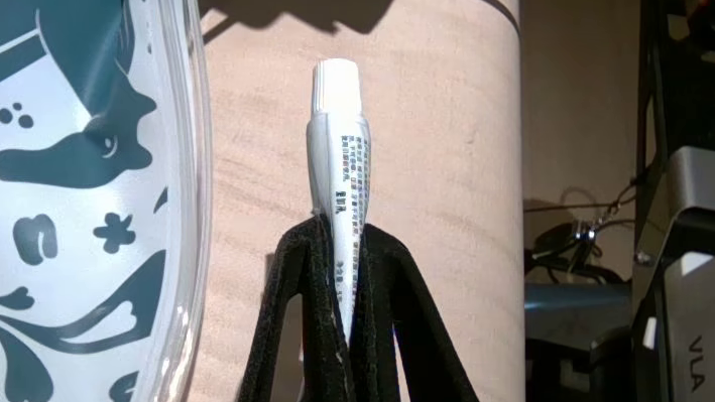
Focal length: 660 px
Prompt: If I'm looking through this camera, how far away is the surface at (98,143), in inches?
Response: 6.8 in

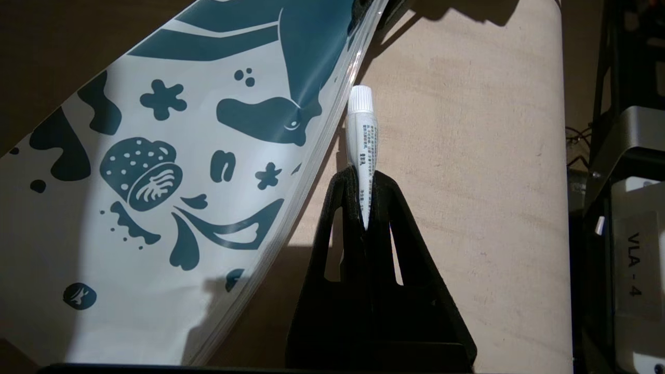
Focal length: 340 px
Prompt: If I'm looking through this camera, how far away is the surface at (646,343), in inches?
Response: 12.3 in

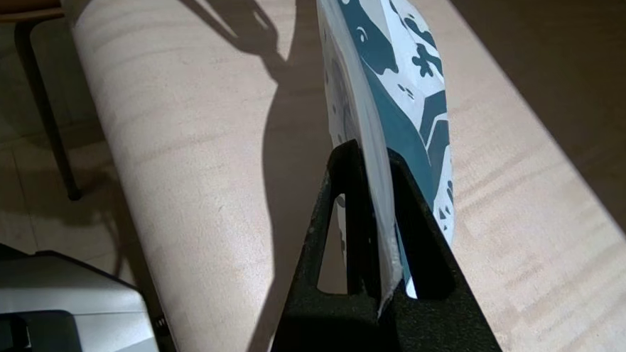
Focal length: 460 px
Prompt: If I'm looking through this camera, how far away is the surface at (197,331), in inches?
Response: 7.1 in

